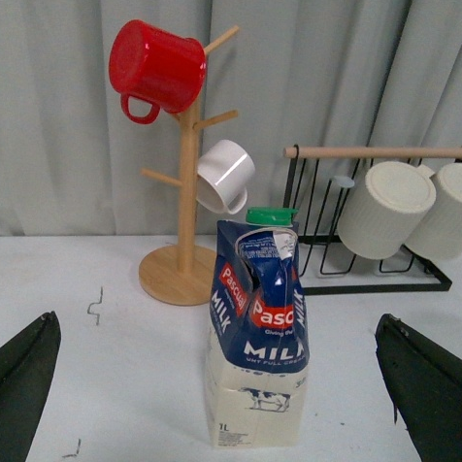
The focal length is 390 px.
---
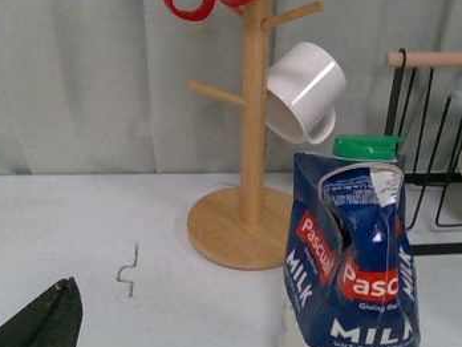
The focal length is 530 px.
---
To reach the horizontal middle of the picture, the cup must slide left.
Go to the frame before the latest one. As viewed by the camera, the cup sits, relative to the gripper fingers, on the left.
